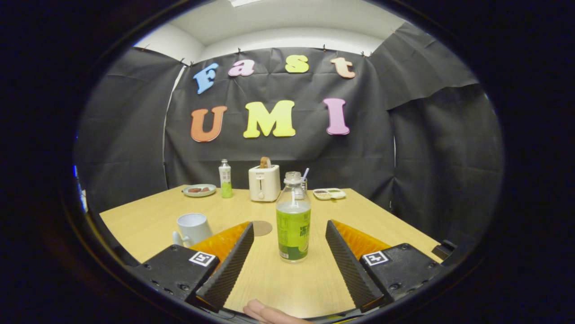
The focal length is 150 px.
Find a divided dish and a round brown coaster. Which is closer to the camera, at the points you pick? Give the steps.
Divided dish: at (329, 193), depth: about 69.4 cm
Round brown coaster: at (262, 228), depth: about 37.8 cm
Depths: 37.8 < 69.4
Closer: round brown coaster
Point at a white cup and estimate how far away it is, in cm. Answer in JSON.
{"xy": [193, 228], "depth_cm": 21.4}
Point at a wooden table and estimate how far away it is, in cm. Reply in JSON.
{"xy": [381, 220], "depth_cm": 36.2}
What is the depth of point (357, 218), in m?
0.42
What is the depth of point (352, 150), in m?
0.92
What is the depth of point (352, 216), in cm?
43.1
